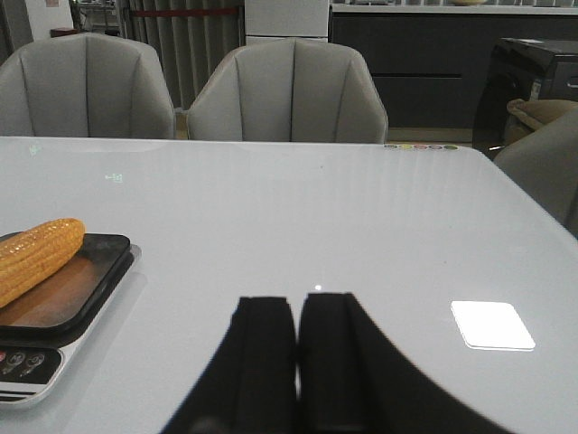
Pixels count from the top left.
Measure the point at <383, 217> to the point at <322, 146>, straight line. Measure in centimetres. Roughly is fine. 31
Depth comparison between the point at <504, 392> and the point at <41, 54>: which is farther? point at <41, 54>
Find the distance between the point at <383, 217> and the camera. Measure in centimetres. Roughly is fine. 59
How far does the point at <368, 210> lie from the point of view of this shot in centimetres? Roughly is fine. 61
